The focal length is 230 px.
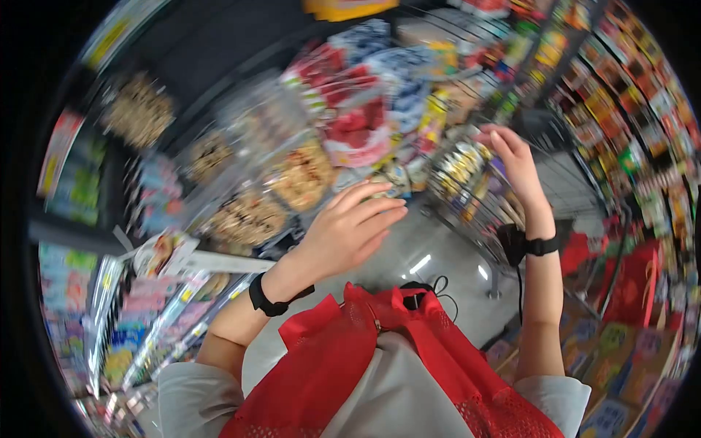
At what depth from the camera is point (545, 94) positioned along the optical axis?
4.287 ft

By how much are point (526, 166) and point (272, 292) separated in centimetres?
37.7

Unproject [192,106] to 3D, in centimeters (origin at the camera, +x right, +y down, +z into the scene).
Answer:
(-44.2, -31.8, 35.2)

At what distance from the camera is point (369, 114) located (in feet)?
1.415

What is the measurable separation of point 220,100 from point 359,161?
1.344 ft

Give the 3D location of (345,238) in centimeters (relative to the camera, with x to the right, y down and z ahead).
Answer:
(-2.7, 0.4, 23.6)

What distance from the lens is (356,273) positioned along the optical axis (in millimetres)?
1345

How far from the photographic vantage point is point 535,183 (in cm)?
24.7

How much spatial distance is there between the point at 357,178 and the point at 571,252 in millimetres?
876

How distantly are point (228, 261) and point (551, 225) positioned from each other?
0.618 metres

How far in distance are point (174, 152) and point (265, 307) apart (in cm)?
49.9

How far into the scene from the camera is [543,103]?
4.663 feet

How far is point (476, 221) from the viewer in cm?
87.9

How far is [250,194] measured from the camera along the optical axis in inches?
15.84

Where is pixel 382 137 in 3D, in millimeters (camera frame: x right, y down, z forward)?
(29, -251, 543)

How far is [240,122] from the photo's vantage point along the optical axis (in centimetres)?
42.3

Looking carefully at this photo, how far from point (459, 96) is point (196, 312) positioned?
1.243 metres

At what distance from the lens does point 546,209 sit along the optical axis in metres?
0.248
